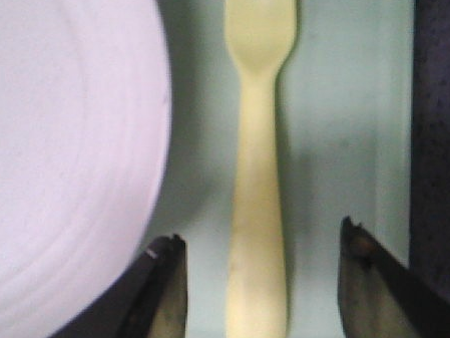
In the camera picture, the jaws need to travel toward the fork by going up.
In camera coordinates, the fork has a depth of 176 millimeters.
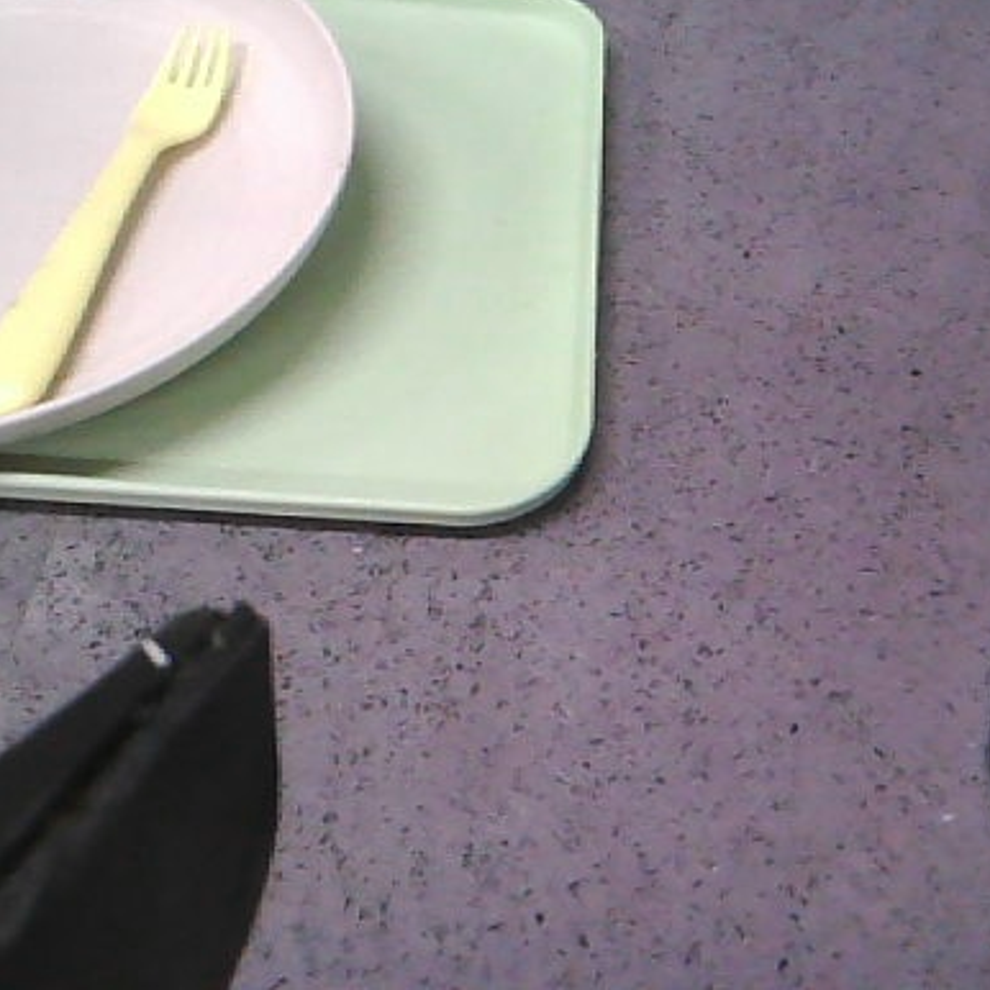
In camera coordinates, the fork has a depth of 349 millimeters.
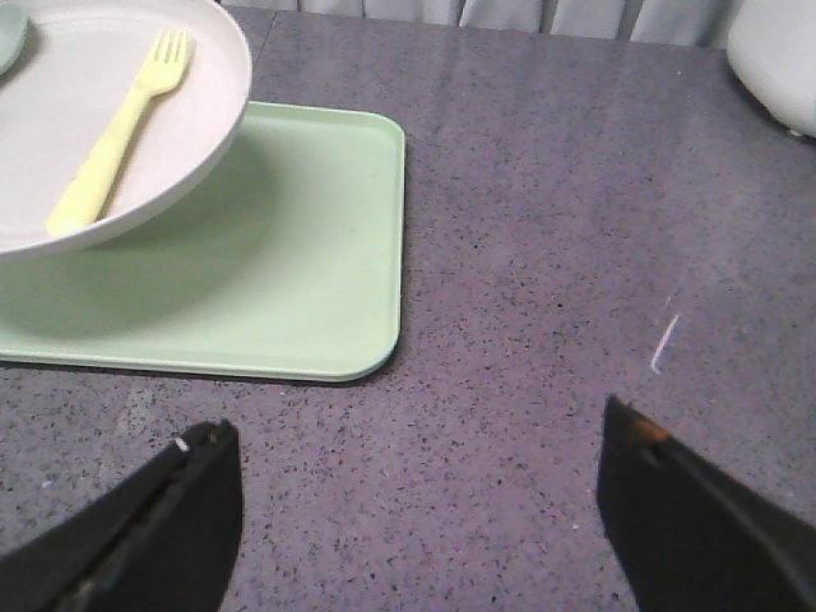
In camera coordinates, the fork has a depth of 321 millimeters.
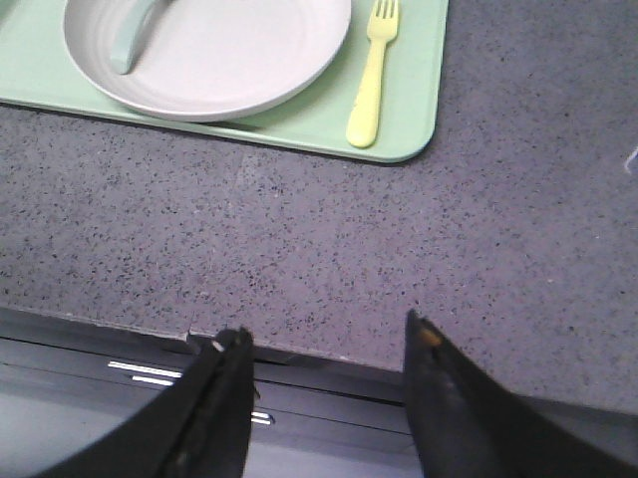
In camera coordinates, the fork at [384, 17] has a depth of 426 millimeters.
